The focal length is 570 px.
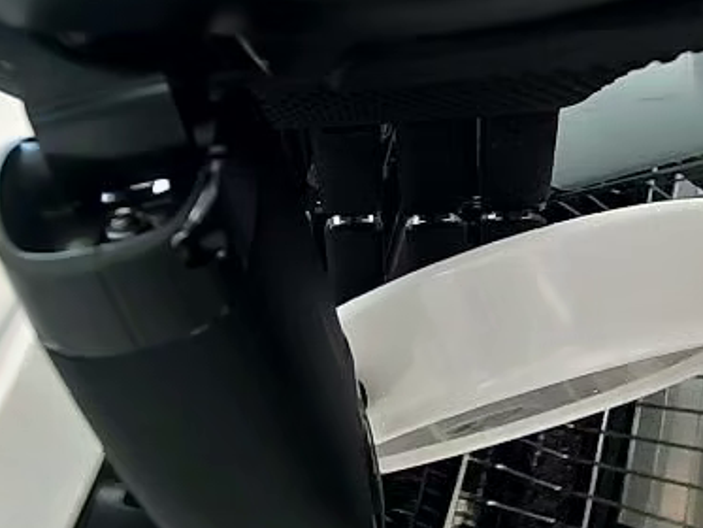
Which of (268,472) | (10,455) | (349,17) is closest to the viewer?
(349,17)

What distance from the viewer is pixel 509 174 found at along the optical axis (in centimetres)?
12.0

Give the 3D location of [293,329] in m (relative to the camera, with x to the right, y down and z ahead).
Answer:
(-0.007, 0.008, 0.066)

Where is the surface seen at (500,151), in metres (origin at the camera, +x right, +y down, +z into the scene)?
(0.031, -0.023, 0.117)

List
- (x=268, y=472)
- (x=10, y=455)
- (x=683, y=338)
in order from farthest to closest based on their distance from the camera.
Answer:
(x=10, y=455) > (x=683, y=338) > (x=268, y=472)

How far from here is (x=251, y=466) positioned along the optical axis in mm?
70

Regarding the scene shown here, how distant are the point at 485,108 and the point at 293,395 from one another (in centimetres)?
4.6

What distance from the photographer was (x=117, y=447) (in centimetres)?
6.6

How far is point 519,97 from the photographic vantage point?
7.6cm

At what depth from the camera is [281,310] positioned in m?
0.064

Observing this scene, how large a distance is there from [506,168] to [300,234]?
6.5cm

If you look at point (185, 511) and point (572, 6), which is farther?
point (185, 511)

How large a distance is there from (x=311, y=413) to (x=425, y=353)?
0.064 meters

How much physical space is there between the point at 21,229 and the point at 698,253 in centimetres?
13.9

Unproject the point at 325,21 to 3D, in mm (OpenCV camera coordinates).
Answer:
(-2, -21, 50)

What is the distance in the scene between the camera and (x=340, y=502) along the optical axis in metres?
0.082

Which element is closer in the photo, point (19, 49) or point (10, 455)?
point (19, 49)

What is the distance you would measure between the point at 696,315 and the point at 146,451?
0.420 ft

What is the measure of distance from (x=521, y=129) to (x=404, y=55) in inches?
2.50

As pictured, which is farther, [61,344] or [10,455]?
[10,455]

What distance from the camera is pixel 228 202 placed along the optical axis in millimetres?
56

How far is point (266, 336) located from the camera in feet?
0.203

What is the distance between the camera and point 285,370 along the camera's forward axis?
66 mm
